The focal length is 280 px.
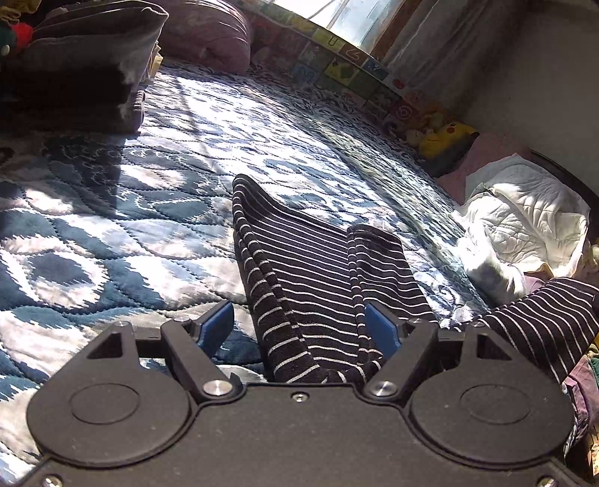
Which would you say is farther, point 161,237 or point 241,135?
point 241,135

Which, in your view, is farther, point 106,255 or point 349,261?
point 349,261

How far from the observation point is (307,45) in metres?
1.336

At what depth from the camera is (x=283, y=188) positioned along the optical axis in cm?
37.4

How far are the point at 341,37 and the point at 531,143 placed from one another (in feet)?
4.275

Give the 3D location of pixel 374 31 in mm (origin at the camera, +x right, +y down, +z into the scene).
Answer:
(466, -1340, 1367)

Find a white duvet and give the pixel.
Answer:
(523, 217)

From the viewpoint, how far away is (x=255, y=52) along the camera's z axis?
4.420 ft

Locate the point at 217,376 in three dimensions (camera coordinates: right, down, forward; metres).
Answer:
(-0.022, 0.036, 0.066)

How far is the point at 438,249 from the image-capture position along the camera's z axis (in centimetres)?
54.3

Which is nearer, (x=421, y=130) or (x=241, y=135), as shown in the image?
(x=241, y=135)

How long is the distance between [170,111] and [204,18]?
0.729m

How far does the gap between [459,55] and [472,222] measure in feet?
4.402

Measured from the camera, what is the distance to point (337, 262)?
29.5 centimetres

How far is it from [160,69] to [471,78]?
1.998 m

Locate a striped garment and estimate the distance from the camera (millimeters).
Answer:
[313,284], 246 millimeters

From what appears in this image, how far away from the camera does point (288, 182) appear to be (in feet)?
1.294

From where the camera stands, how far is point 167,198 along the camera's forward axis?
0.784ft

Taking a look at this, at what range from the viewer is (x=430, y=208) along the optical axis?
31.96 inches

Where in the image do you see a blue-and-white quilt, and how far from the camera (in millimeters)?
(158, 210), 222 millimeters
